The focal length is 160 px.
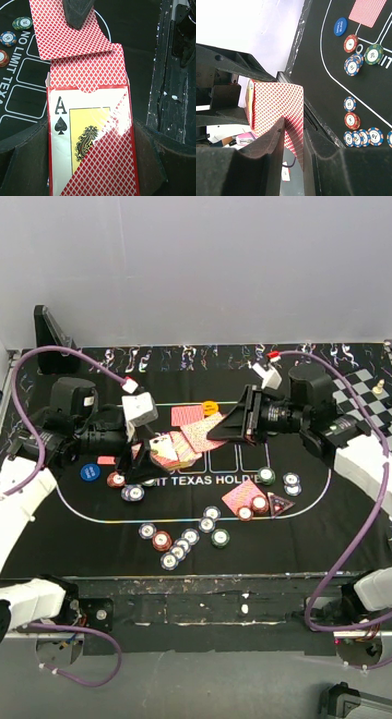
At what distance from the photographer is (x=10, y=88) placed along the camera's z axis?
39.3cm

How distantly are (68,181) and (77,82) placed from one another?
3.11 inches

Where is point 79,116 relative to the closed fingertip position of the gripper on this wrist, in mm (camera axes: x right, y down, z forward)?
(-8, -6, -31)

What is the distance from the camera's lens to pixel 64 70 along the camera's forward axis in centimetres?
12.7

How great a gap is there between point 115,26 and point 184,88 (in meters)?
0.27

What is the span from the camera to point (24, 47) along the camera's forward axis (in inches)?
16.90

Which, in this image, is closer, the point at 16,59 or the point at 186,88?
the point at 16,59

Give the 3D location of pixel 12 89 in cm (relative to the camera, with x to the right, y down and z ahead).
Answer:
(-21.3, -2.1, 39.4)

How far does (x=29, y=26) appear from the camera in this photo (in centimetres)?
43.6

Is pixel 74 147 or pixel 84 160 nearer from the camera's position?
pixel 74 147

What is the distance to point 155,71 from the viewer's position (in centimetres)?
46.1

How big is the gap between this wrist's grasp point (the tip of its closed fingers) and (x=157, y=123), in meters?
0.32

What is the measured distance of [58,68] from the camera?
128 mm

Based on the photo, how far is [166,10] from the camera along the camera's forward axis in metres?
0.53

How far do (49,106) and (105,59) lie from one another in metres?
0.06

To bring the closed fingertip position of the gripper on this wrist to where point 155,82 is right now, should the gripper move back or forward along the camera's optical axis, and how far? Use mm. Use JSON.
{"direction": "forward", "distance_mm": 302}

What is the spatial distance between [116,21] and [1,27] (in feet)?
1.09

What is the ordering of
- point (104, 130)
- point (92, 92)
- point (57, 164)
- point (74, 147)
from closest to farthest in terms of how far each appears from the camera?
point (57, 164) < point (74, 147) < point (104, 130) < point (92, 92)

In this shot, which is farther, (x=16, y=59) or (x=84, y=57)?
(x=16, y=59)

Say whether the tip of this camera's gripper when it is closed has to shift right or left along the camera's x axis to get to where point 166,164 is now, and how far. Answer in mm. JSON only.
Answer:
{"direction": "right", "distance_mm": 19}

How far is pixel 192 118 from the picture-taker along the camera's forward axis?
0.43 m

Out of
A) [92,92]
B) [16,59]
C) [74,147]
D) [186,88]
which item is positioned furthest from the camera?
[186,88]

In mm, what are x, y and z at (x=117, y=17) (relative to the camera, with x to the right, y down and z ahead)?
(60, -252, 497)

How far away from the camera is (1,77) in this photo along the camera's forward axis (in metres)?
0.40

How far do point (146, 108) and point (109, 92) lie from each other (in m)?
0.32

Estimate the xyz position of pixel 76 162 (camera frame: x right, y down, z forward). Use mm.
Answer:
(-9, 27, 66)

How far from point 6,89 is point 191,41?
0.55 meters
